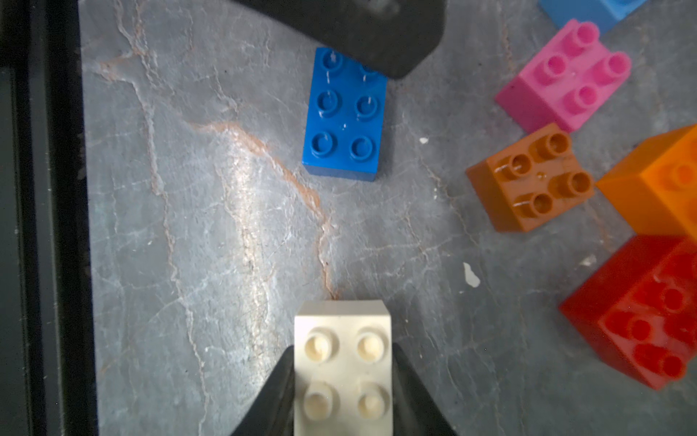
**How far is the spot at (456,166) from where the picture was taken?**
11.8 cm or so.

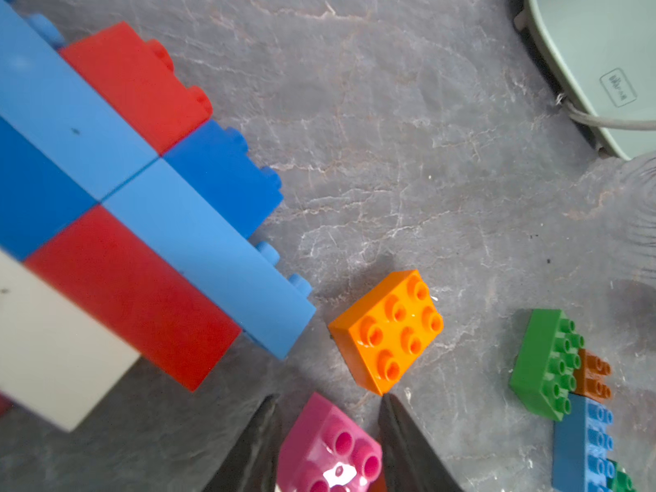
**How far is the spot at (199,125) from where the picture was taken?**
8.1 cm or so.

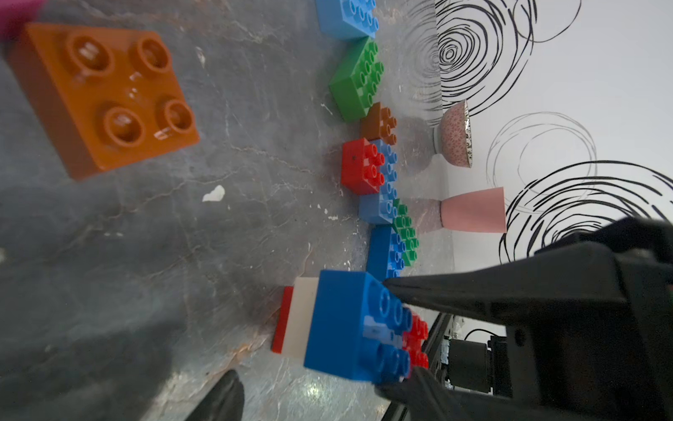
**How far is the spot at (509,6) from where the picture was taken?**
64.1 cm or so.

